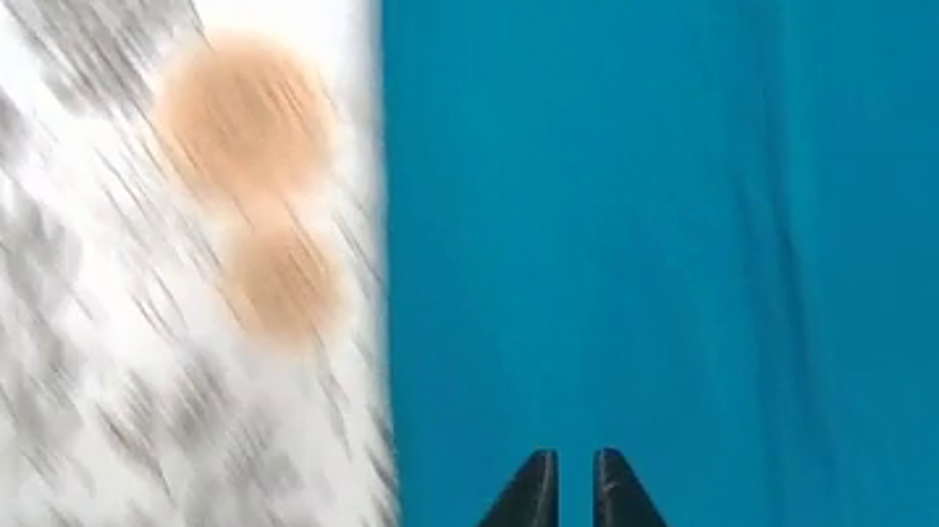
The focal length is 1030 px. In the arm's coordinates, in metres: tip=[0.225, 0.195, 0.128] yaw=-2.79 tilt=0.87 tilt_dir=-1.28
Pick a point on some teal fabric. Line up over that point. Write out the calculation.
Teal fabric: at (853, 48)
Spot straight below the gripper: (551, 414)
Gap right in the image ≈ 0.077 m
Gap up in the image ≈ 0.093 m
Image right, in the arm's axes = (cos(yaw), sin(yaw)) = (cos(-2.79), sin(-2.79)) = (-0.939, -0.344)
Image up, in the arm's axes = (-sin(yaw), cos(yaw)) = (0.344, -0.939)
Move = gap right · image right + gap up · image up = 0.077 · (-0.939, -0.344) + 0.093 · (0.344, -0.939) = (-0.040, -0.114) m
New position = tip + move = (0.225, 0.195) + (-0.040, -0.114) = (0.185, 0.081) m
Distance to move = √((-0.040)² + (-0.114)²) = 0.121 m
Lined up already (within 0.02 m)? 0.121 ≥ 0.02, so no
